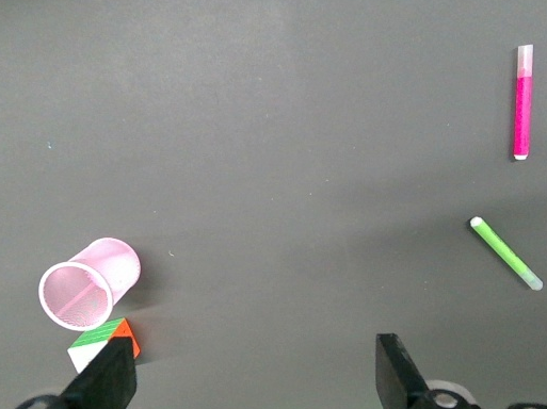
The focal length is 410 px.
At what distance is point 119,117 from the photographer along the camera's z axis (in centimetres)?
53.1

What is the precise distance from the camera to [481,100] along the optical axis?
1.599ft

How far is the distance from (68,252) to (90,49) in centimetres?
27.9

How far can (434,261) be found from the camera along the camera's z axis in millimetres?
545

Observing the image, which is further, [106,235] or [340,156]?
[106,235]

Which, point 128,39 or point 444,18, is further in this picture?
point 128,39

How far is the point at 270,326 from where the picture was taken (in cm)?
59.3

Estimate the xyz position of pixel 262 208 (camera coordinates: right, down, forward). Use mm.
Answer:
(-14, 5, 547)

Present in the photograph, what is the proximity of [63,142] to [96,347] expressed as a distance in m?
0.276

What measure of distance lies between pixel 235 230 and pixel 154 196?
0.385ft

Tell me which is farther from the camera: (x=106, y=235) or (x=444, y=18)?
(x=106, y=235)

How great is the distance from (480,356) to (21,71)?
0.725m

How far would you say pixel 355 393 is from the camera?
610mm

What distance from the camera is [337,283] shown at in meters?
0.566

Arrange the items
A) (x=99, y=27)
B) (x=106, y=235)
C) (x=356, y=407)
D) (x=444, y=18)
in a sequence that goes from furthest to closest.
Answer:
1. (x=356, y=407)
2. (x=106, y=235)
3. (x=99, y=27)
4. (x=444, y=18)

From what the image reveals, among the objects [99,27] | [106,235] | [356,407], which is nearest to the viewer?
[99,27]

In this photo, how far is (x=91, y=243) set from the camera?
58.1 centimetres

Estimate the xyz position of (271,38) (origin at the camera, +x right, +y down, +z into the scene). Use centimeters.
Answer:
(-0.2, -19.7, 49.0)

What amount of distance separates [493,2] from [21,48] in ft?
1.861

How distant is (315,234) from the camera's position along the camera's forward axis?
1.805ft

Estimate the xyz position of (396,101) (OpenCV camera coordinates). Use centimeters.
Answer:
(14.8, -12.4, 49.6)

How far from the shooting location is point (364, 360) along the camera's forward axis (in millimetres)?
594

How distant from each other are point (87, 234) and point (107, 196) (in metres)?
0.065
